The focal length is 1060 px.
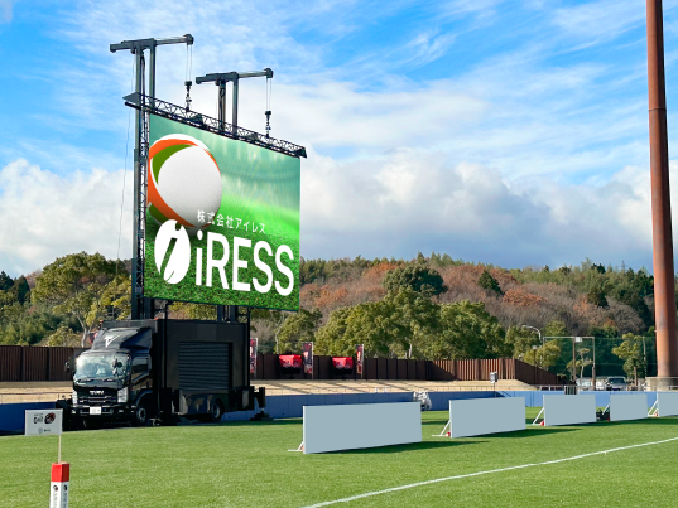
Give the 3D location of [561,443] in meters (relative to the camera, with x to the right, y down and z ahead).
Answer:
(5.43, 4.62, 26.21)

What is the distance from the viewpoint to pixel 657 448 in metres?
24.3

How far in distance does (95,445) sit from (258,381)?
38697 mm

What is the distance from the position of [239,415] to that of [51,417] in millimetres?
32641

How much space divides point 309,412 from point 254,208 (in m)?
21.5

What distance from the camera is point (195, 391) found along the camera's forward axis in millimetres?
39038

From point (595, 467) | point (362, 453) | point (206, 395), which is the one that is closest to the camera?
point (595, 467)

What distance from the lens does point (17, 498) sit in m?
14.6

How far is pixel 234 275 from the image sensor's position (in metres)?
42.5

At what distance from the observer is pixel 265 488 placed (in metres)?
15.8

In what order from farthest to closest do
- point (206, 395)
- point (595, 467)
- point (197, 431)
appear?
1. point (206, 395)
2. point (197, 431)
3. point (595, 467)

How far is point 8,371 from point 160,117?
70.9 feet

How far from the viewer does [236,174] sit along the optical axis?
42.8 meters

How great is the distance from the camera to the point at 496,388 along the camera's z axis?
74010mm

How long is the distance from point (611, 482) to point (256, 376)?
5034cm

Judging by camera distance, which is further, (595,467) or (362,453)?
(362,453)

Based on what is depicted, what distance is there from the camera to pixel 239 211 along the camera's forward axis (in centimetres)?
4273

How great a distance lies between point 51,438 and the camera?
29699 mm

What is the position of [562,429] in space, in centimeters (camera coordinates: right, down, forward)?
(684, 537, 3283)

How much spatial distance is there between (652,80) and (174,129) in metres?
41.0

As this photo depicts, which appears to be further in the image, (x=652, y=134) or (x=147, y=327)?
(x=652, y=134)

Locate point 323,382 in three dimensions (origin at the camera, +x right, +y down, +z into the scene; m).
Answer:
(-1.00, 8.39, 69.56)

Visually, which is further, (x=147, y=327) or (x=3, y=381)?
(x=3, y=381)
